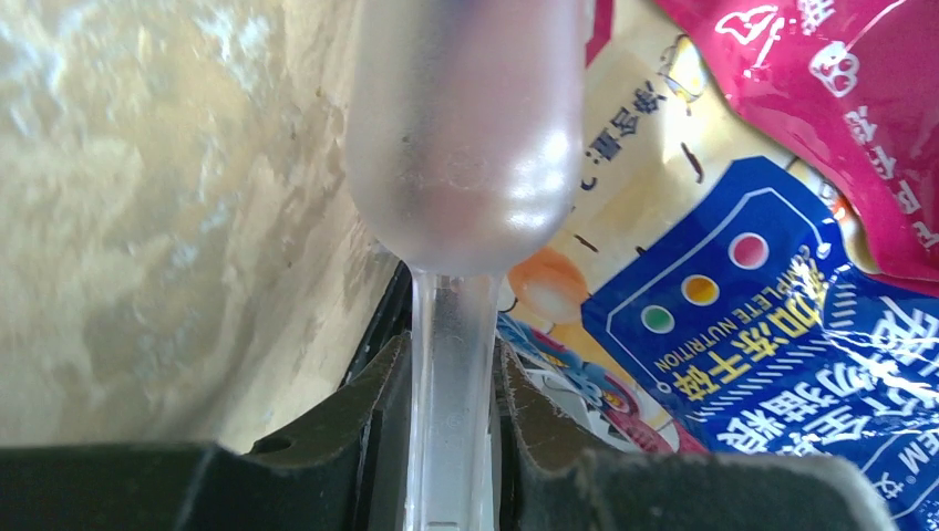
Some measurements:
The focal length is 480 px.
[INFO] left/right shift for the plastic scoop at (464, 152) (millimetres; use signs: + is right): +6
